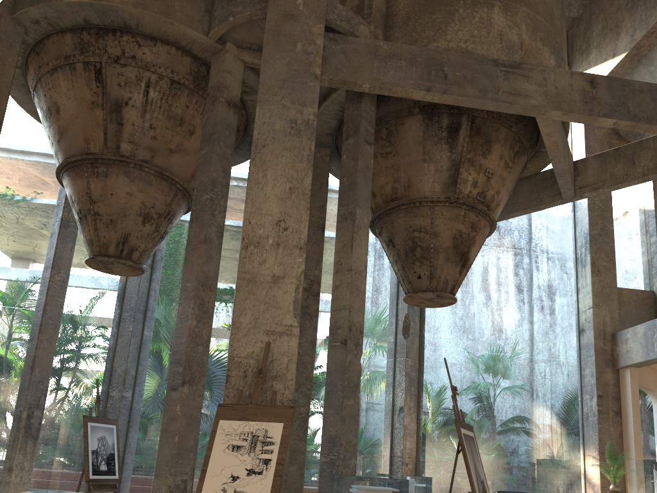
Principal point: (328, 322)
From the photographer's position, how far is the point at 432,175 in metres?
8.07

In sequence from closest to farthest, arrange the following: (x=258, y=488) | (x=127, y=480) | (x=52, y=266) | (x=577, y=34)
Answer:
1. (x=258, y=488)
2. (x=52, y=266)
3. (x=577, y=34)
4. (x=127, y=480)

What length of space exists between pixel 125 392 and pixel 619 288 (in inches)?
396

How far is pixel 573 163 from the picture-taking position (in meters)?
9.53

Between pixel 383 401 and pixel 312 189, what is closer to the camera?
pixel 312 189

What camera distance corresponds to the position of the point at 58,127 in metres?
7.74

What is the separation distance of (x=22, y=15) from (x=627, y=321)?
11653 millimetres

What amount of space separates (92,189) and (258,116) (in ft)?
10.6

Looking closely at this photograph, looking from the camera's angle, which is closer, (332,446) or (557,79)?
(332,446)

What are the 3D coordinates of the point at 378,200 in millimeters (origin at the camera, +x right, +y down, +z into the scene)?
(770, -1867, 8619)

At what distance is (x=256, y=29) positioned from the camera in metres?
7.24

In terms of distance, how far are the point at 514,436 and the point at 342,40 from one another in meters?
48.3

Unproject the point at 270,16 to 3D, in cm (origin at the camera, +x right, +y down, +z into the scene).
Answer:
(-62, -325, 599)

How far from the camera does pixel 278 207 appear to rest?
550 centimetres

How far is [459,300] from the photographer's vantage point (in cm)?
5129

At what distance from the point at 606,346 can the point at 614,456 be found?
7.40 feet

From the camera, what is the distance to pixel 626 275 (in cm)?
5439

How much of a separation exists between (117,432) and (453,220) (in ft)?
19.5

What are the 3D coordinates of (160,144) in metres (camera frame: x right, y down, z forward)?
(-2.31, -2.45, 7.74)

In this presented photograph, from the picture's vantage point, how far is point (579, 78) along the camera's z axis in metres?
7.42

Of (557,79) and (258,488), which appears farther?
(557,79)

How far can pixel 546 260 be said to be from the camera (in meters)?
53.4

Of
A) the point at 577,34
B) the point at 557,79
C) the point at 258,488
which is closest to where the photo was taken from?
the point at 258,488
